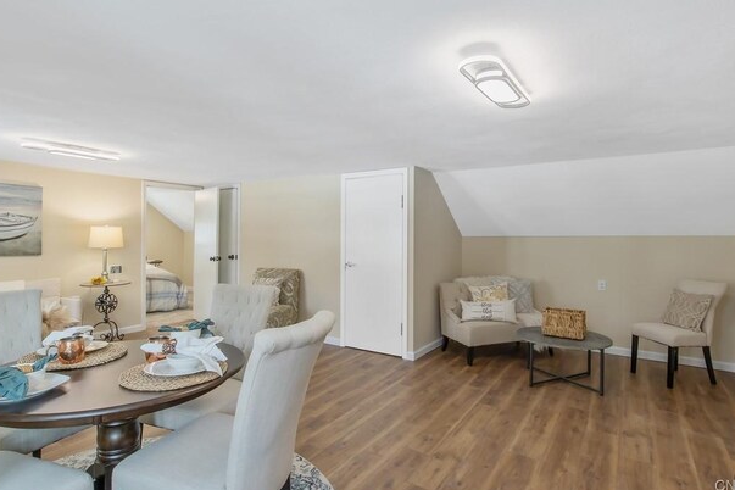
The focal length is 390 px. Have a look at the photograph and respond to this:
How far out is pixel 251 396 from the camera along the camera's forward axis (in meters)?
1.33

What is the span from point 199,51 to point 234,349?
1.48m

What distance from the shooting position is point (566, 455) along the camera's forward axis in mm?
2341

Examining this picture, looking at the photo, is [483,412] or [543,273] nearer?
[483,412]

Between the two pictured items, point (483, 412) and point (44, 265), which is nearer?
point (483, 412)

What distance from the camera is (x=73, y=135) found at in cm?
308

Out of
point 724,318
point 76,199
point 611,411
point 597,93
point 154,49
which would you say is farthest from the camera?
point 76,199

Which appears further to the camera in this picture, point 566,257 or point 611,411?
point 566,257

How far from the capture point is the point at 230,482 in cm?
136

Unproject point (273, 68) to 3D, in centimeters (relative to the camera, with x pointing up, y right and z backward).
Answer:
(84, -44, -185)

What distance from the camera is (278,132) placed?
2.93 metres

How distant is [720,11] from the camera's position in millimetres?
1326

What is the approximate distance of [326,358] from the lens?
13.8 ft

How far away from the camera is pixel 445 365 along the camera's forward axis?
4.01 m

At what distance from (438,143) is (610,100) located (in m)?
1.28

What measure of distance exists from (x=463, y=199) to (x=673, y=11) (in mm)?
3410

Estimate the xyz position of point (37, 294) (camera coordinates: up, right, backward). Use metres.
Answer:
(-0.29, -1.96, -2.35)

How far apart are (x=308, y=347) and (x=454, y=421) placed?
5.89ft

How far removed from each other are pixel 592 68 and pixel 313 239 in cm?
367

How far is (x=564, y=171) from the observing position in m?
3.86

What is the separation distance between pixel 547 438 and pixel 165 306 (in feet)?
19.8

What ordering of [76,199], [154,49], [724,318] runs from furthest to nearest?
1. [76,199]
2. [724,318]
3. [154,49]

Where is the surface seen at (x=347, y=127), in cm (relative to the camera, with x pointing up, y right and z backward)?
(84, -14, -277)
